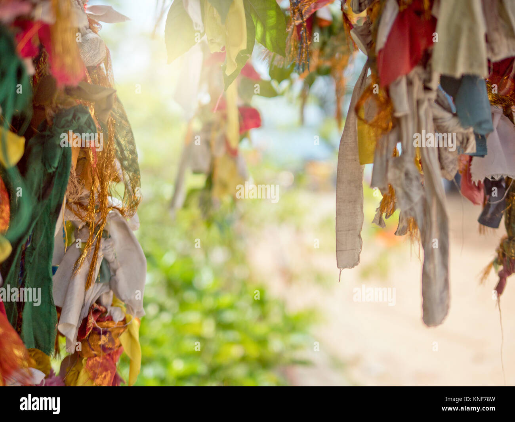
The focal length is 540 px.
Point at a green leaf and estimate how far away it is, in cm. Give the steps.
Location: (242, 53)
Endpoints: (226, 89), (252, 19)
Size in the image = √((252 − 226)² + (89 − 19)²) = 75 px
Actual size ≈ 11.2 cm
Depth = focal length × actual size ÷ size in the image = 540 × 11.2 ÷ 75 = 80.6 cm
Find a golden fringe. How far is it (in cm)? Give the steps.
Location: (98, 179)
Endpoints: (87, 288), (92, 22)
Size in the image = √((92 − 87)² + (288 − 22)²) = 266 px
Actual size ≈ 41.3 cm
Depth = focal length × actual size ÷ size in the image = 540 × 41.3 ÷ 266 = 83.8 cm
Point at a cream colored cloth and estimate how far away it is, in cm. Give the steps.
Location: (422, 196)
Endpoints: (410, 73), (437, 324)
Size in the image = √((437 − 410)² + (324 − 73)²) = 252 px
Actual size ≈ 33.2 cm
Depth = focal length × actual size ÷ size in the image = 540 × 33.2 ÷ 252 = 71.1 cm
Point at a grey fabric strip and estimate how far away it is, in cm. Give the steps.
Location: (350, 187)
Endpoints: (345, 267), (365, 63)
Size in the image = √((365 − 345)² + (267 − 63)²) = 205 px
Actual size ≈ 30.2 cm
Depth = focal length × actual size ÷ size in the image = 540 × 30.2 ÷ 205 = 79.6 cm
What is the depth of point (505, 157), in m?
0.807
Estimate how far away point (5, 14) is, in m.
0.690
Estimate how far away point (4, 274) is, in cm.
77.7
